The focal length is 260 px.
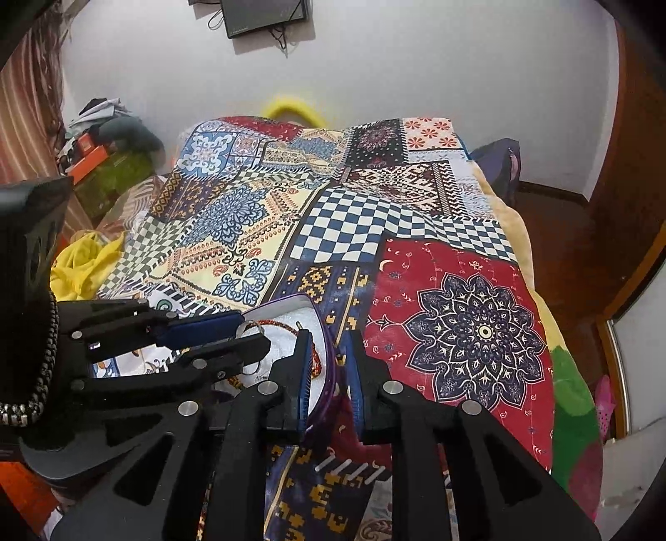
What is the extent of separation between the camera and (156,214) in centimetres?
43.3

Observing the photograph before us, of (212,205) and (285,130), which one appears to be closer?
(212,205)

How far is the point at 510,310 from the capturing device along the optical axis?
169 millimetres

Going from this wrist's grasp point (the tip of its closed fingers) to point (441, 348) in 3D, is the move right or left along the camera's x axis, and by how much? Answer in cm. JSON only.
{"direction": "right", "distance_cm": 7.8}

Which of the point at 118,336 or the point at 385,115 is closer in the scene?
the point at 118,336

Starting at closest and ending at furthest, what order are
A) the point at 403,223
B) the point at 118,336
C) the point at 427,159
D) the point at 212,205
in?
1. the point at 118,336
2. the point at 403,223
3. the point at 212,205
4. the point at 427,159

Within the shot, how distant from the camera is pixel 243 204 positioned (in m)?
0.300

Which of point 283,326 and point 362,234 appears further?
point 362,234

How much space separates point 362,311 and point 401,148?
0.457 metres

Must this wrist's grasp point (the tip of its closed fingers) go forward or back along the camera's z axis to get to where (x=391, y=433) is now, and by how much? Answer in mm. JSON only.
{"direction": "back", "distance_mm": 65}

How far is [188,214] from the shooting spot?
16.83 inches

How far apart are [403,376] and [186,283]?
8.57 inches

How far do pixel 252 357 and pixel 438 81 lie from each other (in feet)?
4.522

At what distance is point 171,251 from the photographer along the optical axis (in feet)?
0.957

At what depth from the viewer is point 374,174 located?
0.486 meters

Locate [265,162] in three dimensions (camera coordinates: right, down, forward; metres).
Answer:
(-0.125, -0.235, 0.491)

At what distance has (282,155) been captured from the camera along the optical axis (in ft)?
1.587

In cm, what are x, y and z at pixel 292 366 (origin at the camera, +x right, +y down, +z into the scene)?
(-1.2, 3.4, 9.0)

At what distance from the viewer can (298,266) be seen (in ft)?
0.808

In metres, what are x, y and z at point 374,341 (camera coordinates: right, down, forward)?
(0.035, 0.047, 0.176)

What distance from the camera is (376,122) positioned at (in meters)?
0.611

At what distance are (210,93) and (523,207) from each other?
1909 mm

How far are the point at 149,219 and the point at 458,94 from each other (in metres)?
1.382

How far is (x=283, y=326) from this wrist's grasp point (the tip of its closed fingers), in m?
0.058

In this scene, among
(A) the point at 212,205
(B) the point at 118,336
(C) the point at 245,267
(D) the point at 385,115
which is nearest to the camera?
(B) the point at 118,336

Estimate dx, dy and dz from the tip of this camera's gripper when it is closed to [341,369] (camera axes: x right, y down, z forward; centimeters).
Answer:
(0.9, 2.3, 2.5)

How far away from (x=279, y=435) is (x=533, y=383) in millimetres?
173
